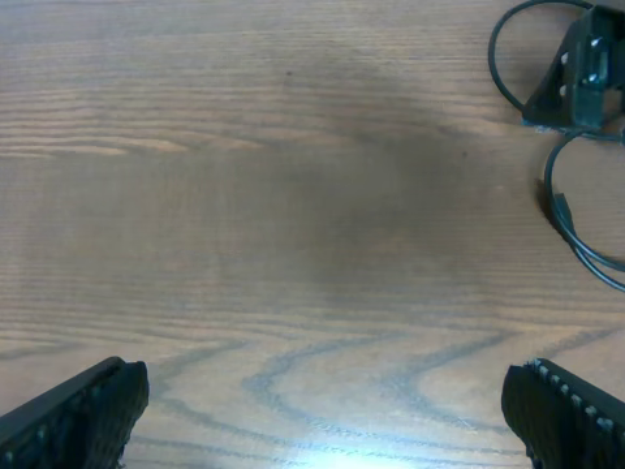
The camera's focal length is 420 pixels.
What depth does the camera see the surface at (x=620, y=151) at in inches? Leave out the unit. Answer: 14.6
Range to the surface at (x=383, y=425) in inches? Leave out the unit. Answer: 12.8
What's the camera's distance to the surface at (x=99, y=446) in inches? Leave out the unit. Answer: 3.5
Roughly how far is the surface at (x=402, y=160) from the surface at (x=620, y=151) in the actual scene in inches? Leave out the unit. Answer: 7.8
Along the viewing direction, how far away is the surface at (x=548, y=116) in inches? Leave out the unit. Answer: 10.7
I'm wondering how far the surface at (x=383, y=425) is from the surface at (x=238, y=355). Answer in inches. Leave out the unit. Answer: 5.0
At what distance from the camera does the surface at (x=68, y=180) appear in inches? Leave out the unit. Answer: 16.4
